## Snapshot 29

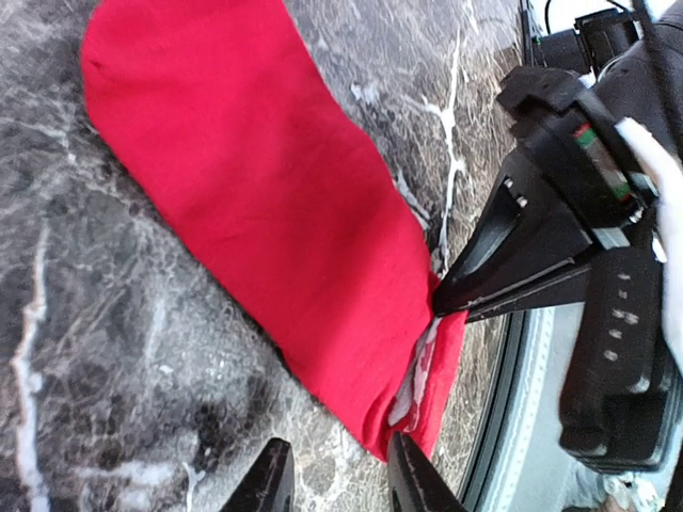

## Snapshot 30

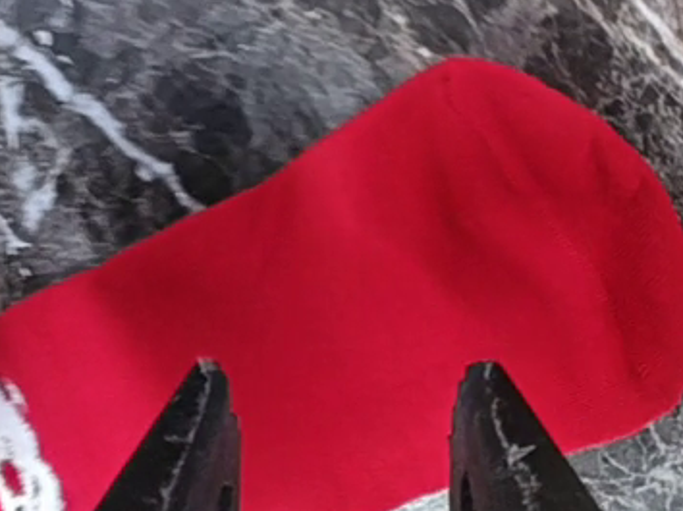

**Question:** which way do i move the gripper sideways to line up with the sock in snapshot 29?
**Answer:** left

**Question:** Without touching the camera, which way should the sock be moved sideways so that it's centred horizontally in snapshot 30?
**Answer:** left

